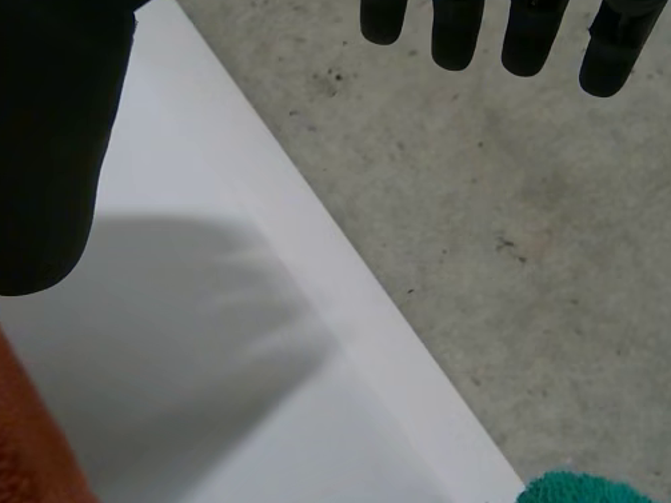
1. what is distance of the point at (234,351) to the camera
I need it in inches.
12.3 in
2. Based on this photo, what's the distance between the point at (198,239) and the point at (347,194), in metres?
0.169 m
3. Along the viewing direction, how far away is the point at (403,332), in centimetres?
46.0 cm
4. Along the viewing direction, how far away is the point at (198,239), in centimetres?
33.9 cm
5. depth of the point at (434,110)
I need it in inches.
17.3 in
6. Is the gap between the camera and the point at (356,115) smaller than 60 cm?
yep
